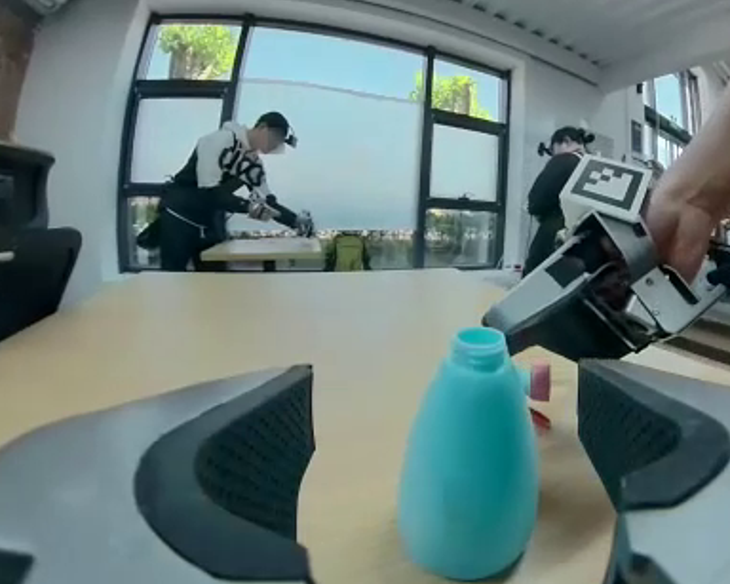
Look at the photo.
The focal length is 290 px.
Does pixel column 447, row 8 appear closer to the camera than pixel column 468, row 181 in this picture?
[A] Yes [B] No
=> [A] Yes
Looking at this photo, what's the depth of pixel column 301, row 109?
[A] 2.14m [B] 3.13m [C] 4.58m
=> [A] 2.14m
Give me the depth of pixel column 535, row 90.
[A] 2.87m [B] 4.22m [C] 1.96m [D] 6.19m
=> [C] 1.96m
